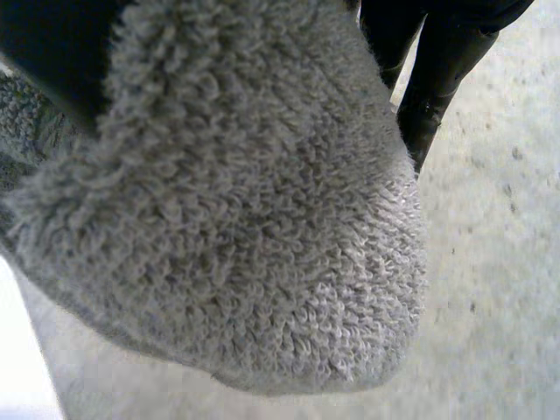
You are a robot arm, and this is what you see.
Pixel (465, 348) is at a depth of 0.399 meters.
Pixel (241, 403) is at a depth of 0.386 meters.
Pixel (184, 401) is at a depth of 0.388 meters.
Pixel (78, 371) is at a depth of 0.403 meters.
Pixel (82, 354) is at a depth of 0.409 meters.
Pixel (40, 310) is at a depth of 0.430 meters.
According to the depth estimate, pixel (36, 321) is 0.425 meters from the camera.
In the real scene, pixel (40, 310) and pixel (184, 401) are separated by 0.216 meters, point to point.
